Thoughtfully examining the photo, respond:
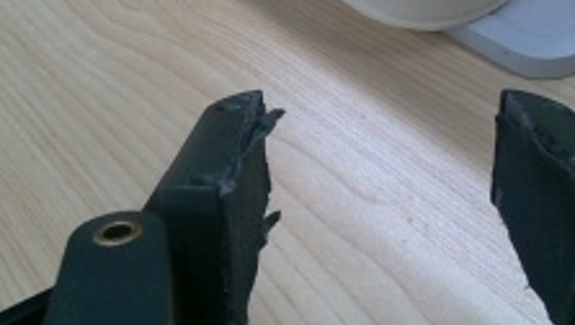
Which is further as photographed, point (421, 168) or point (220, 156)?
point (421, 168)

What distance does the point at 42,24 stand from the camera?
0.958 feet

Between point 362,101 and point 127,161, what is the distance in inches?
3.87

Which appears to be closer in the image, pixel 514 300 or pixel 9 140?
pixel 514 300

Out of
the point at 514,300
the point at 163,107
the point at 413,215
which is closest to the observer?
the point at 514,300

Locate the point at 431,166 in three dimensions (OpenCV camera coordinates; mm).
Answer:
(50, 1, 192)

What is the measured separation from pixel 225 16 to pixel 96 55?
0.213ft

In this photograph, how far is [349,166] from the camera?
0.664ft

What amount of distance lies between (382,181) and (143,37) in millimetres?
139

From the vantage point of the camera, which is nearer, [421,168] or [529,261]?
[529,261]

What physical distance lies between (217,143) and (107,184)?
16.0 centimetres

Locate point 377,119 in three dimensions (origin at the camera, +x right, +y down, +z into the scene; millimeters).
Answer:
(34, -16, 207)

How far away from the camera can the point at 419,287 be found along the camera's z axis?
0.580ft

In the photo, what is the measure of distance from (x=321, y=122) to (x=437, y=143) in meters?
0.045

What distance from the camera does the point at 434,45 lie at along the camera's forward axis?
0.701ft

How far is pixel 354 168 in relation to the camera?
0.201m

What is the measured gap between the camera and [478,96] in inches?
7.81

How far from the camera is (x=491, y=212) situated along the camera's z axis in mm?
179

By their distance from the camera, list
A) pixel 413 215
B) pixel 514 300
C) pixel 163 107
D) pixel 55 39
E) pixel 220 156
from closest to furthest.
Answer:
pixel 220 156 → pixel 514 300 → pixel 413 215 → pixel 163 107 → pixel 55 39

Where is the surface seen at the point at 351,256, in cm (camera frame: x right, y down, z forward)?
(2.2, 3.1, 18.8)

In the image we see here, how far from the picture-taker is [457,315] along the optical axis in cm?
17.0

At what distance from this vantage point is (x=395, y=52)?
8.57 inches

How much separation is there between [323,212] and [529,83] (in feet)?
0.287
